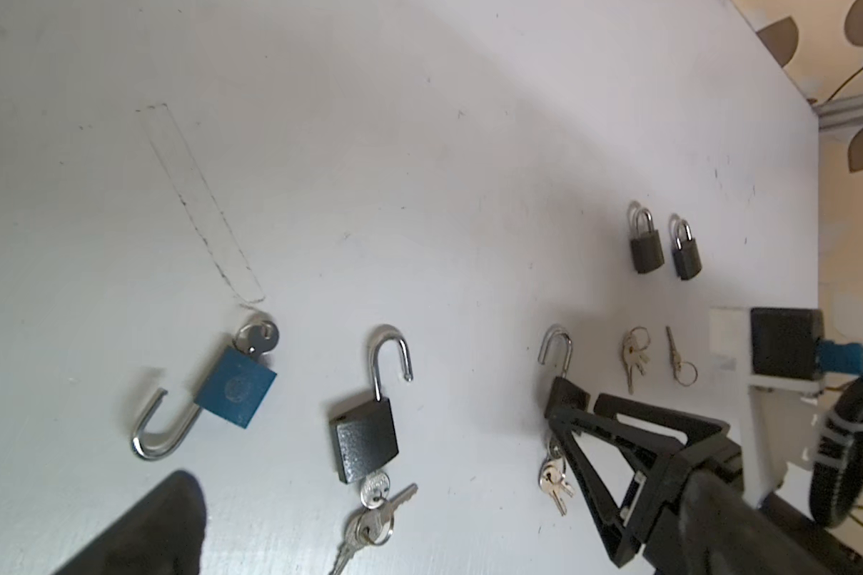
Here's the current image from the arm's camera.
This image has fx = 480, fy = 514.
Q: If you trim the photo inward from its left edge, which gets cut off first, the black padlock at (682,245) or the key at (354,537)?
A: the key
Q: If objects are stored in an array ordered by image column, with index 0 at the left, which gets index 0: the black padlock at (682,245) or the key at (354,537)?
A: the key
Q: If the only one of the black padlock at (682,245) and the key at (354,537) left unmoved is the one nearest the lens, is the black padlock at (682,245) left unmoved?
A: no
Q: I want to add a text label beside the blue padlock at (235,388) on its side facing the gripper. Should it go to the right or left of the blue padlock at (235,388)?
A: right
Q: If a ripple spread out evenly in all directions from the camera, which object would it pass first, the black padlock at (682,245) or the key at (354,537)?
A: the key
Q: To slide the blue padlock at (235,388) to the horizontal centre of the photo, which way should it move, left or right?
A: right
